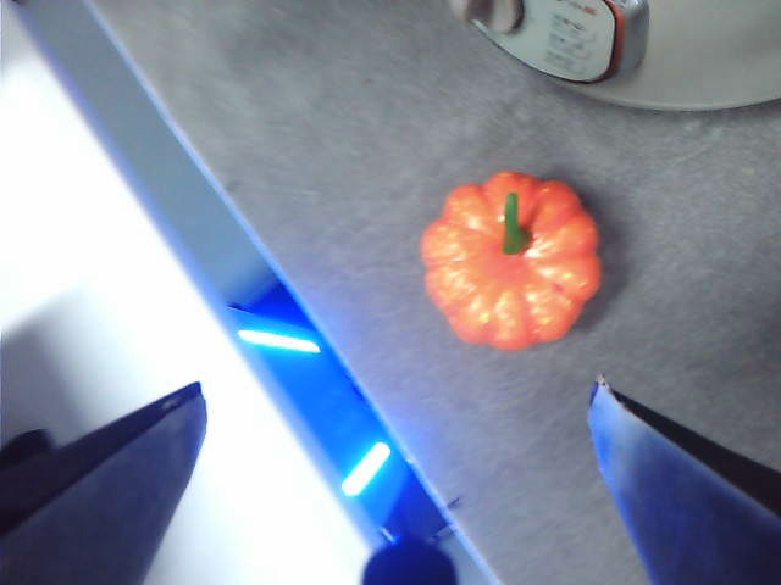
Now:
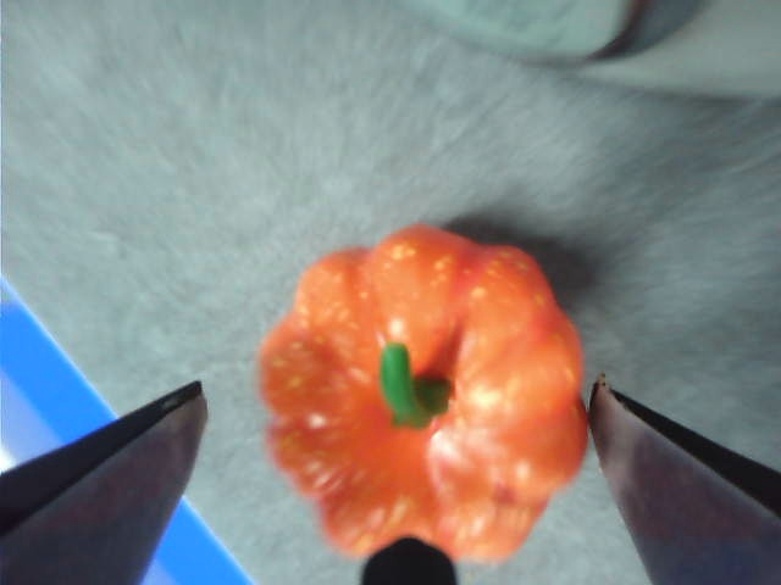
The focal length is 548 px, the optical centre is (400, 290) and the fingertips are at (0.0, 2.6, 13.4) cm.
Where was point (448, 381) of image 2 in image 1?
[529, 232]
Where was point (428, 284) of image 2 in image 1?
[519, 187]
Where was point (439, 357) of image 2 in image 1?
[525, 220]
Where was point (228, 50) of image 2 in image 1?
[397, 90]
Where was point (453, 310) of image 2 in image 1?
[531, 200]
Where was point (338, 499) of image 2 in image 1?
[465, 291]
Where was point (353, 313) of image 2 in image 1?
[476, 205]
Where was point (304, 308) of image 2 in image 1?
[451, 207]
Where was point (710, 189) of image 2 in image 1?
[665, 170]
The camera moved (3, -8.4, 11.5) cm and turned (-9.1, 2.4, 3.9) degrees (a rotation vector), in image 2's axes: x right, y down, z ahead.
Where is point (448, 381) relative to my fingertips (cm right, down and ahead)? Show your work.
In image 1: (529, 232)
Lens distortion: small
Corrected for the turn = (529, 232) rotated by (9.1, -2.4, -3.9) degrees = (501, 135)
Disparity in y = 135 − 381 = -246 px
Pixels from centre = 135 − 290 = -155 px
Depth = (focal length × move down − pixels from centre × move ahead) ÷ disparity = (548 × (-8.4) − (-155) × 11.5) ÷ (-246) = (-4603.2 − (-1782.5)) ÷ (-246) = -2820.7 ÷ (-246) = 11.5 cm
Right of the camera = (x − centre x) × depth ÷ focal length = (448 − 400) × 11.5 ÷ 548 = 1.0 cm
Down from the camera = (y − centre y) × depth ÷ focal length = (381 − 290) × 11.5 ÷ 548 = 1.9 cm
Offset = (right, down, depth) − fingertips = (1.0, 1.9, 11.5) − (0.0, 2.6, 13.4) = (1.0, -0.7, -1.9) cm
If I closed now, would that point be between the fingertips? maybe
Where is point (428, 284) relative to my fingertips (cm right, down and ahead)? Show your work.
In image 1: (519, 187)
Lens distortion: small
Corrected for the turn = (519, 187) rotated by (9.1, -2.4, -3.9) degrees = (489, 87)
Disparity in y = 87 − 284 = -197 px
Pixels from centre = 87 − 290 = -203 px
Depth = (focal length × move down − pixels from centre × move ahead) ÷ disparity = (548 × (-8.4) − (-203) × 11.5) ÷ (-197) = (-4603.2 − (-2334.5)) ÷ (-197) = -2268.7 ÷ (-197) = 11.5 cm
Right of the camera = (x − centre x) × depth ÷ focal length = (428 − 400) × 11.5 ÷ 548 = 0.6 cm
Down from the camera = (y − centre y) × depth ÷ focal length = (284 − 290) × 11.5 ÷ 548 = -0.1 cm
Offset = (right, down, depth) − fingertips = (0.6, -0.1, 11.5) − (0.0, 2.6, 13.4) = (0.6, -2.7, -1.9) cm
If I closed now, would that point be between the fingertips? no
